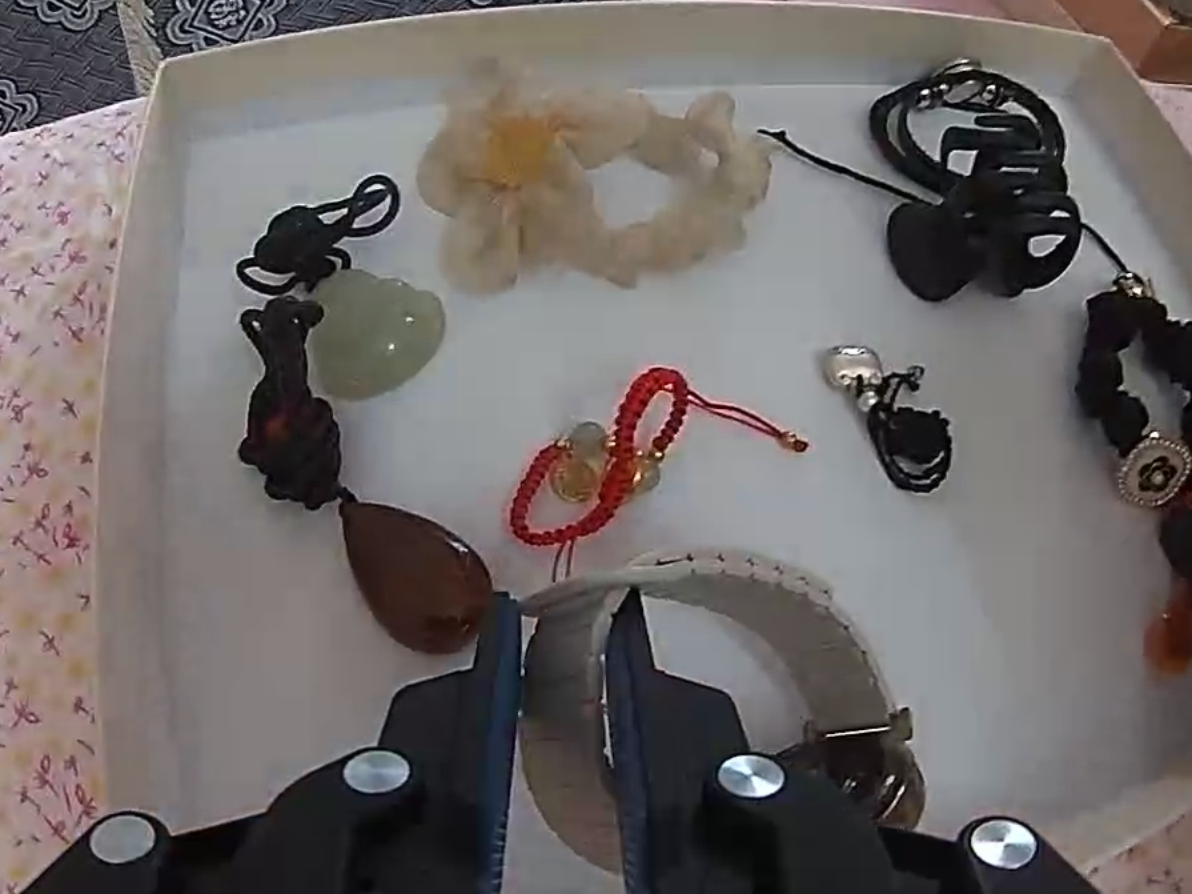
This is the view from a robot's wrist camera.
### In comparison with the cream scrunchie, is the orange bead positioned left or right in the photo?
right

### Going by the image alone, is the jade pendant at (376, 345) on the right or the left of the small black charm?
left

### To get to the orange bead, must the amber pendant at (420, 585) move right or left in the picture?
right

